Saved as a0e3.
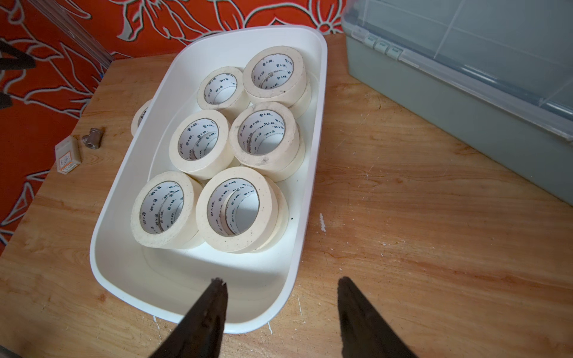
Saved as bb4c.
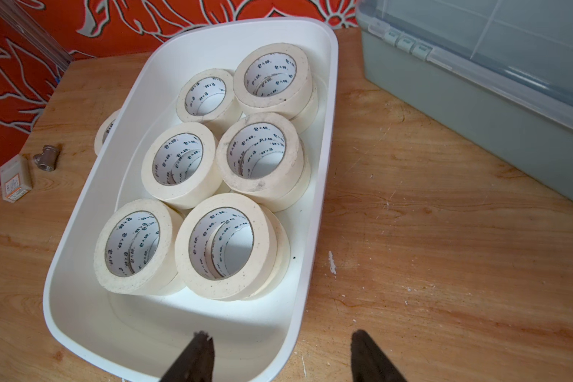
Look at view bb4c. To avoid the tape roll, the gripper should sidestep right.
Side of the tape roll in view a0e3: left.
